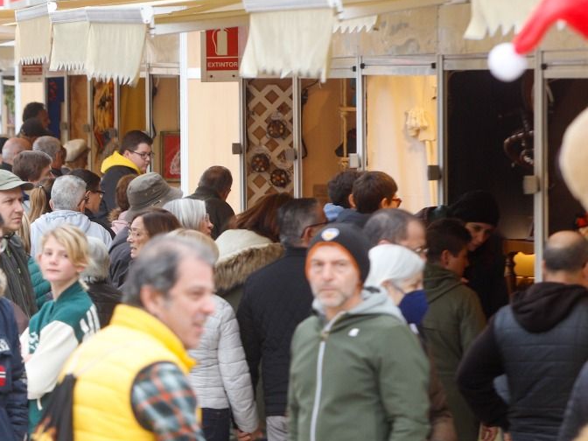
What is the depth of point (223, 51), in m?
27.828
